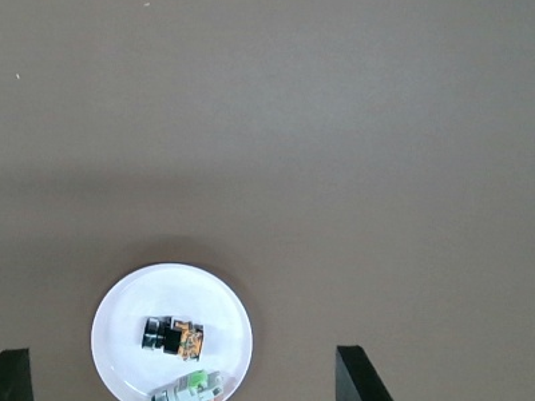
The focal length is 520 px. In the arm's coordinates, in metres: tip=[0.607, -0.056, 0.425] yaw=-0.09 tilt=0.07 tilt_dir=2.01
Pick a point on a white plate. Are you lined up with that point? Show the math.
White plate: at (179, 290)
Spot straight below the gripper: (217, 198)
Offset right in the picture ≈ -0.045 m
Offset up in the picture ≈ -0.105 m
Picture right, in the arm's axes = (cos(yaw), sin(yaw)) = (cos(-0.09), sin(-0.09)) = (0.996, -0.090)
Picture up, in the arm's axes = (-sin(yaw), cos(yaw)) = (0.090, 0.996)
Move = offset right × picture right + offset up × picture up = -0.045 × (0.996, -0.090) + (-0.105) × (0.090, 0.996) = (-0.054, -0.101) m
Goal = tip + move = (0.607, -0.056) + (-0.054, -0.101) = (0.553, -0.157) m
Length of the move = √((-0.054)² + (-0.101)²) = 0.115 m
Lined up (within 0.02 m)? 0.115 ≥ 0.02, so no
